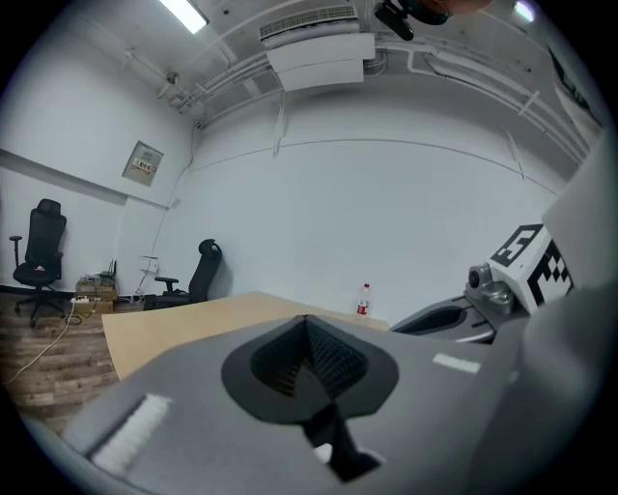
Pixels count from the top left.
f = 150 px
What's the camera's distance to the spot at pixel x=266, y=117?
5.1 ft.
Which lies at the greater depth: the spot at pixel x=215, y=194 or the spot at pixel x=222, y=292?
The spot at pixel x=215, y=194.
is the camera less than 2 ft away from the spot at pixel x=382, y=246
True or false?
False.
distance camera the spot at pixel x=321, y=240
3.6 ft.
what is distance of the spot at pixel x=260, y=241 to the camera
4.2 ft.
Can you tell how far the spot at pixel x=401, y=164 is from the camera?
3.2 ft.
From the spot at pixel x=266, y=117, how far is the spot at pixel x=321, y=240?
6.2 ft.
